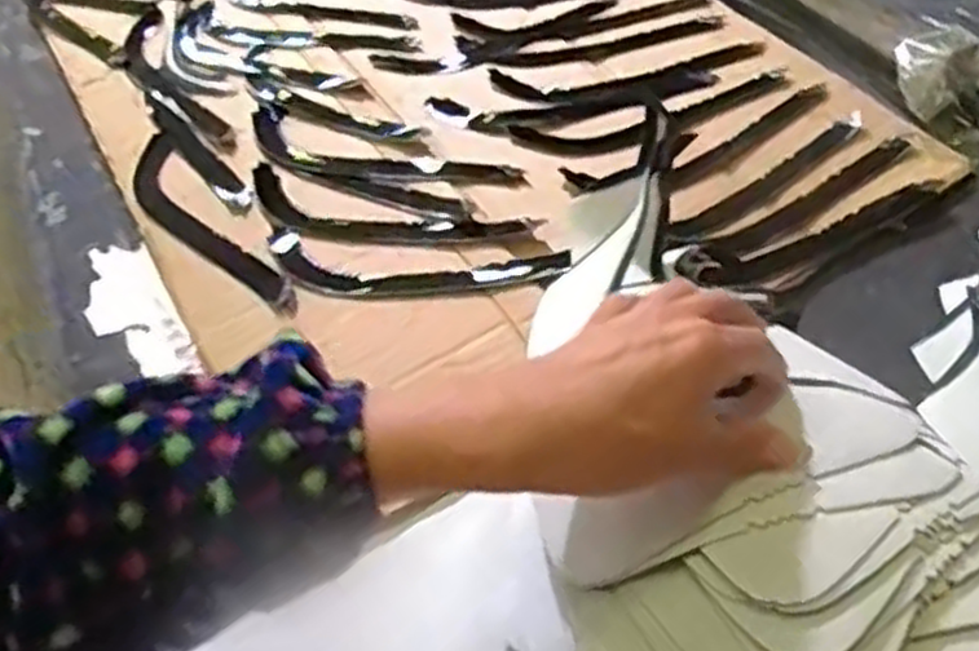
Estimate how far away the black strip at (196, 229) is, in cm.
62.4
